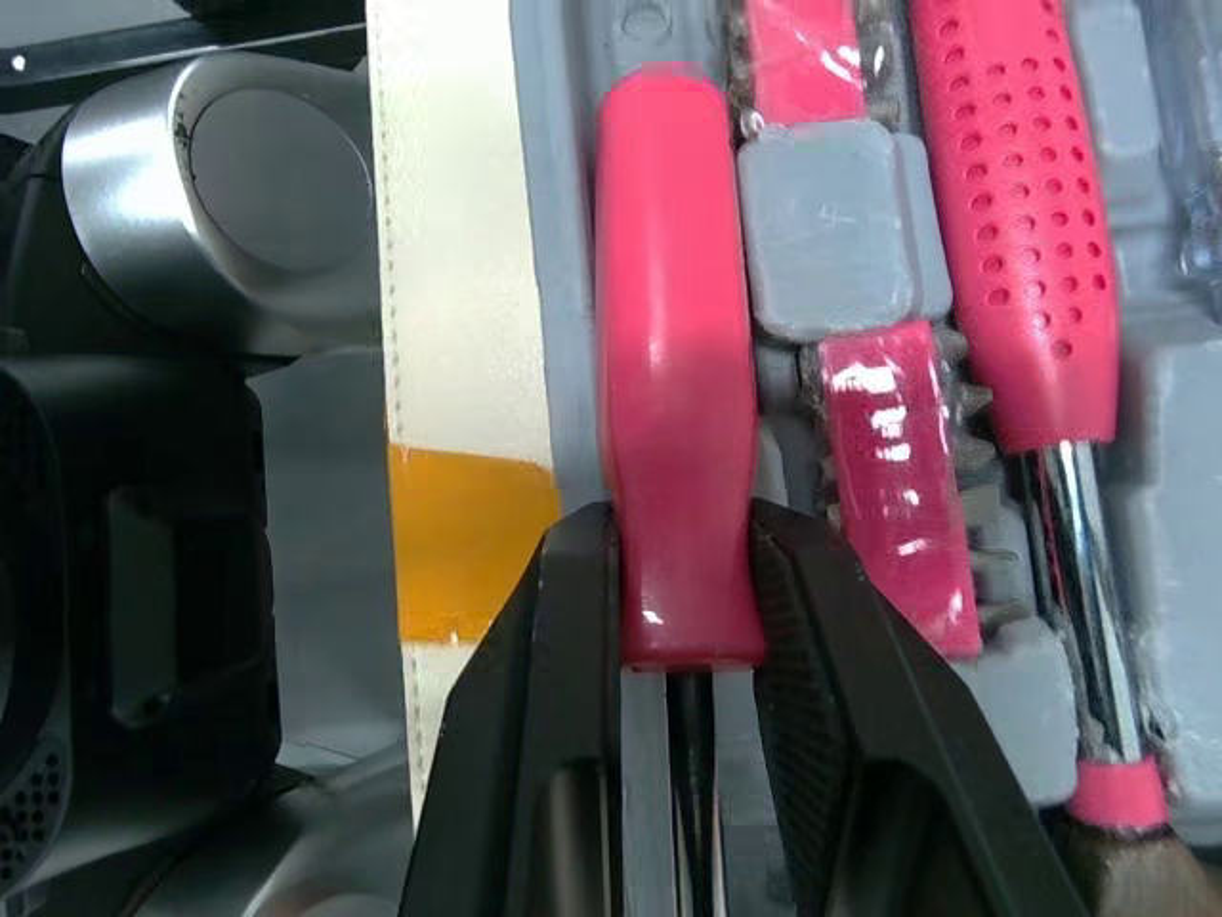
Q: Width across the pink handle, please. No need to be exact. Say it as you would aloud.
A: Two centimetres.
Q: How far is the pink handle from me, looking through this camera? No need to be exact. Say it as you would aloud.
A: Ten centimetres.
